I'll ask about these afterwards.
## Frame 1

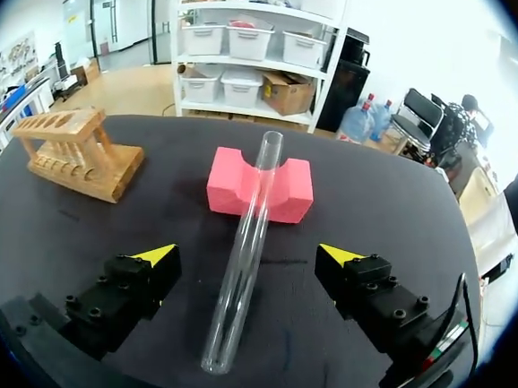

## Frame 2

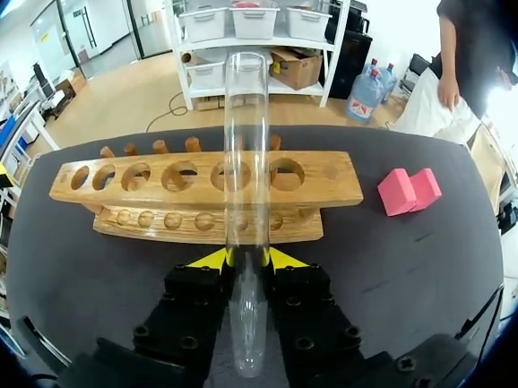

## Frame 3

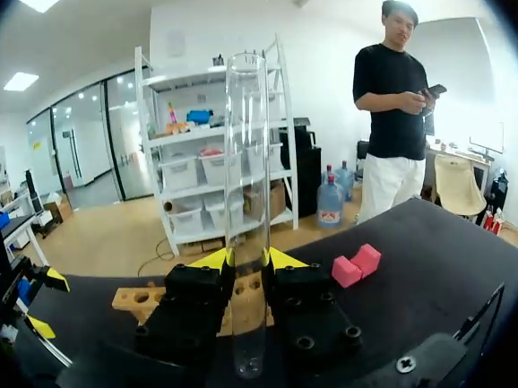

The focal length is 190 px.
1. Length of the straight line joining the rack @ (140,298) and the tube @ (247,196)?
0.214 meters
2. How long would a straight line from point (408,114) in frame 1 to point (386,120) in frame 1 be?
0.390 meters
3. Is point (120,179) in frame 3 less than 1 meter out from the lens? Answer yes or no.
No
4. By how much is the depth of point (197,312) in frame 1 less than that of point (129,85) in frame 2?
1.590 meters
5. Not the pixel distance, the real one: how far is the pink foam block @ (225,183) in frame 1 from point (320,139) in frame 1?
0.176 meters
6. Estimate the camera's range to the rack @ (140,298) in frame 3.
0.179 meters
